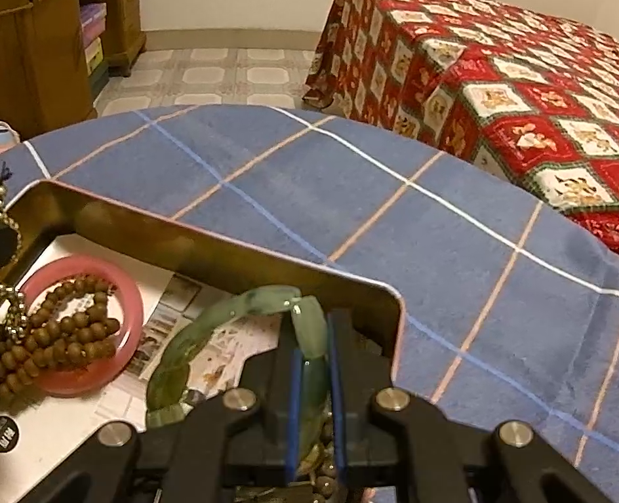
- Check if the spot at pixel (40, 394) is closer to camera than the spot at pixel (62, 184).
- Yes.
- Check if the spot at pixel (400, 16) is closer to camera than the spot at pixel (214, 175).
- No.
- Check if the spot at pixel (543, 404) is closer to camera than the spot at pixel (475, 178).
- Yes.
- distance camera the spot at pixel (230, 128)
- 29.2 centimetres.
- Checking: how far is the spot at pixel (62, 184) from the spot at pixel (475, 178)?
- 27.8 centimetres.
